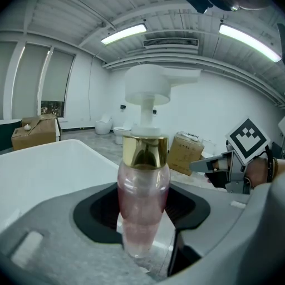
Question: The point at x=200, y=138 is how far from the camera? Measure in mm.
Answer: Roughly 2034 millimetres

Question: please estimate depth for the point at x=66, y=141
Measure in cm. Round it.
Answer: Roughly 60 centimetres

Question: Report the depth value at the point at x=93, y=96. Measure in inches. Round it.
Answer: Roughly 107 inches

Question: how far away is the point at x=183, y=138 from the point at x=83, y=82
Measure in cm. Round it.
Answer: Roughly 356 centimetres

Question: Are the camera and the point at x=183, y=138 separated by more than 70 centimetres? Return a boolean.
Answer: True

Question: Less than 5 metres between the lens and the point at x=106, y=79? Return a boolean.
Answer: True

